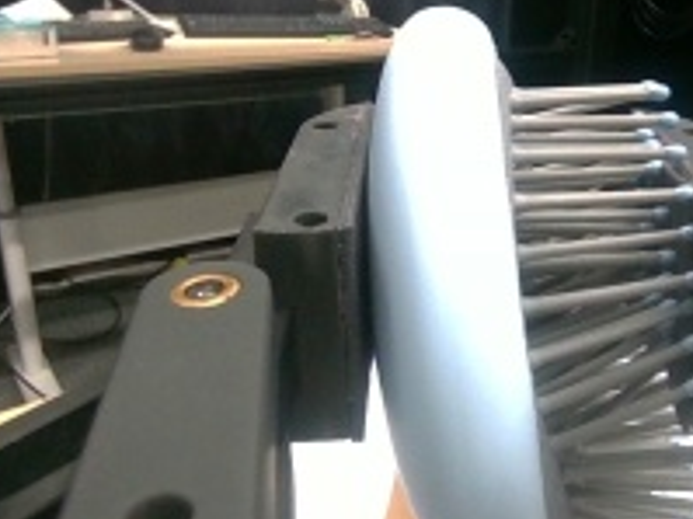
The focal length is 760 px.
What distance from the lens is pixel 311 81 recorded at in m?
1.27

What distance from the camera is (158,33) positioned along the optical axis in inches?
54.64

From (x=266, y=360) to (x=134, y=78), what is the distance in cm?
113.3

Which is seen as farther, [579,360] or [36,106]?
[36,106]

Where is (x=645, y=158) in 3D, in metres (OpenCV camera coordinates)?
(0.042, -0.014, 0.100)

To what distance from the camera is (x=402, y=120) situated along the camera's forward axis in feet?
0.30

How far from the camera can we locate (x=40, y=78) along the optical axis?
109.5 cm

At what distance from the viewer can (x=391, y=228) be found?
8.5cm

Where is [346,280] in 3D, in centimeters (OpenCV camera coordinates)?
(0.0, 0.2, 8.4)

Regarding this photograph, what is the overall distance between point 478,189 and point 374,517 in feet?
1.13

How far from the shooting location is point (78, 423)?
0.256ft

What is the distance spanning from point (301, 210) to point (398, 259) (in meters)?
0.01

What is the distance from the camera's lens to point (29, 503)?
2.84 inches

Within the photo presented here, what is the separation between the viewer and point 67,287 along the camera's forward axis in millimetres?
2200

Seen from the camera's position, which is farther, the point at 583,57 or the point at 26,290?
the point at 26,290

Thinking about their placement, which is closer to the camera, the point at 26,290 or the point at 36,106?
the point at 36,106

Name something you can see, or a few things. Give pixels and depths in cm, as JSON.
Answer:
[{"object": "hairbrush", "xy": [457, 381], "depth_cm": 7.8}]
